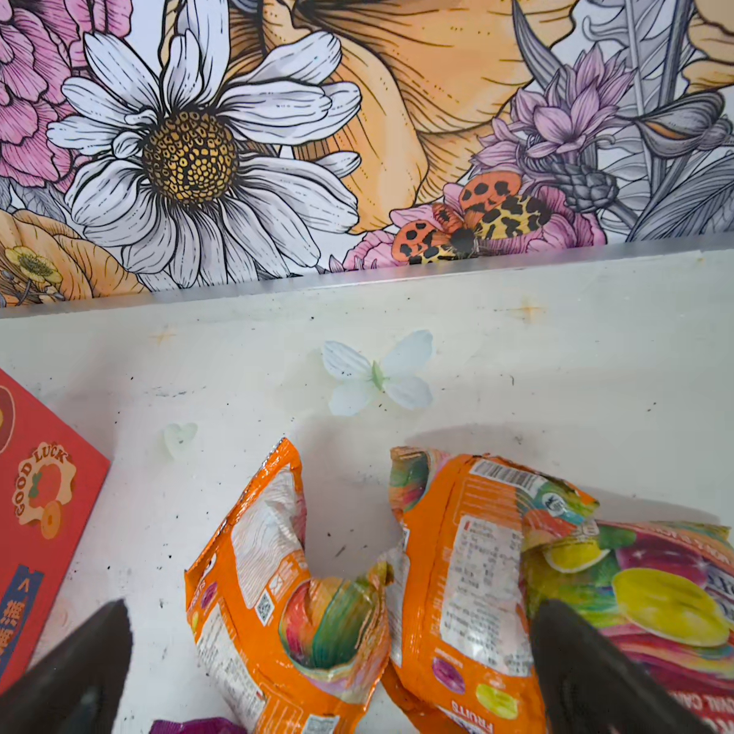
Operator: The orange packet @ x=292, y=633 is not as close as the multicoloured fruit-print packet @ x=655, y=579 to which side edge of the photo, right or left?
Robot: Right.
Operator: If this photo were cropped to just its left half, would most of the multicoloured fruit-print packet @ x=655, y=579 survive the crop?
Robot: No.
